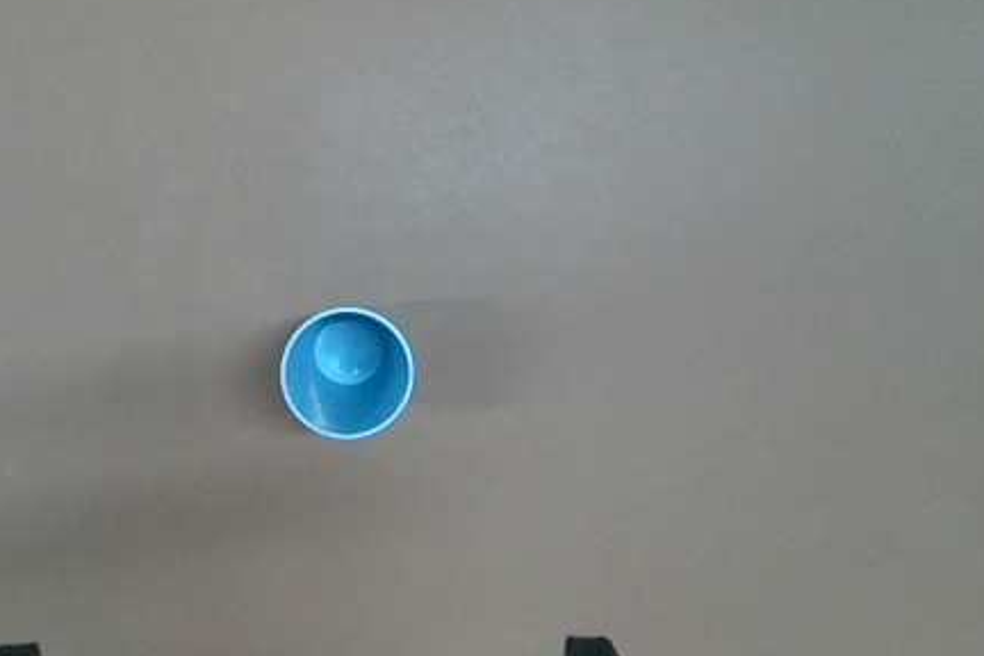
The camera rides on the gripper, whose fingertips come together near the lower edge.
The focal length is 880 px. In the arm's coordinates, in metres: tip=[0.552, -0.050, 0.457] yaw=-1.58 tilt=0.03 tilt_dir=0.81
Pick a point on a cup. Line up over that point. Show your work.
Cup: at (345, 363)
Spot straight below the gripper: (354, 358)
Error right in the picture ≈ -0.007 m
Error up in the picture ≈ -0.004 m
Picture right, in the arm's axes = (cos(yaw), sin(yaw)) = (cos(-1.58), sin(-1.58)) = (-0.009, -1.000)
Picture up, in the arm's axes = (-sin(yaw), cos(yaw)) = (1.000, -0.009)
Move = error right × picture right + error up × picture up = -0.007 × (-0.009, -1.000) + (-0.004) × (1.000, -0.009) = (-0.004, 0.007) m
Goal = tip + move = (0.552, -0.050) + (-0.004, 0.007) = (0.548, -0.043) m
Length of the move = √((-0.004)² + 0.007²) = 0.008 m
Already lined up (within 0.02 m)? 0.008 < 0.02, so yes
